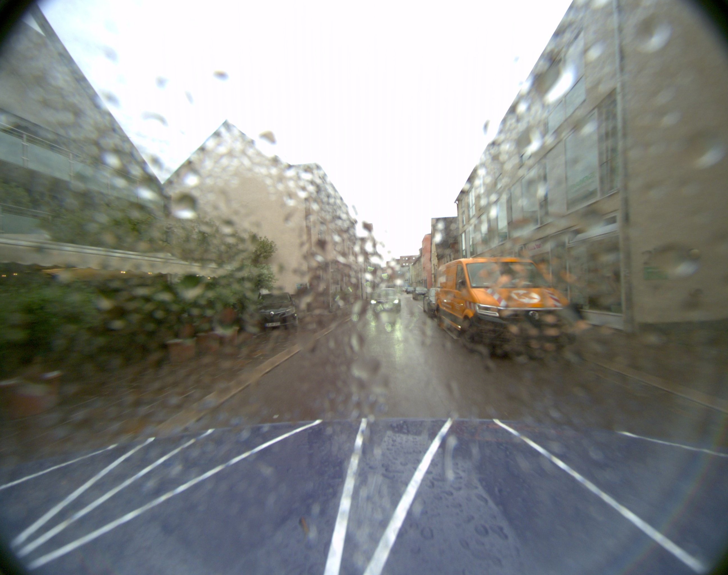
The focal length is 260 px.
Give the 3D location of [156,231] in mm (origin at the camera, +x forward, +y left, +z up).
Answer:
(8895, 7283, 2046)

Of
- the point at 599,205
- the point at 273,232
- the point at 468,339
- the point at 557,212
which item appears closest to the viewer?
the point at 468,339

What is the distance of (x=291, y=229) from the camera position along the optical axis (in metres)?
13.9

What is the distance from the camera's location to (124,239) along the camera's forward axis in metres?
8.28

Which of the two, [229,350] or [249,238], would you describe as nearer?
[229,350]

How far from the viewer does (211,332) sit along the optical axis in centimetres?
800

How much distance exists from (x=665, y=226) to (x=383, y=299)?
11.5m

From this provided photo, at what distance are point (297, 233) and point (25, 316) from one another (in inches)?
444

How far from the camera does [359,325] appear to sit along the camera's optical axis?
36.8 feet

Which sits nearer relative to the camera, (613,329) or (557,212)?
(613,329)

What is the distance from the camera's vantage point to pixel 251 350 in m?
6.86

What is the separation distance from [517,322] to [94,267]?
735cm

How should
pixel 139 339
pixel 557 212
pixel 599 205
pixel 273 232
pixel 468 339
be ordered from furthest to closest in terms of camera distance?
pixel 273 232
pixel 557 212
pixel 599 205
pixel 139 339
pixel 468 339

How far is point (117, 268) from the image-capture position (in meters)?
4.54

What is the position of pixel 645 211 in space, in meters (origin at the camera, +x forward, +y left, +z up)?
(6.08, -6.65, 1.87)

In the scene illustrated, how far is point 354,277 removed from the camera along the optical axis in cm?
2516

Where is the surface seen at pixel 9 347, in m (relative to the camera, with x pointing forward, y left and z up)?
(2.85, 3.98, -0.64)

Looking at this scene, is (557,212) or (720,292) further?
(557,212)

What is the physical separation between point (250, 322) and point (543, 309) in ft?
24.6

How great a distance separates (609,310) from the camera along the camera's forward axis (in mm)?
7105

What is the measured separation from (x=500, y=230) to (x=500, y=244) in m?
0.78

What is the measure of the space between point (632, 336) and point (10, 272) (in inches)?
457

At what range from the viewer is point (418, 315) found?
1410 cm
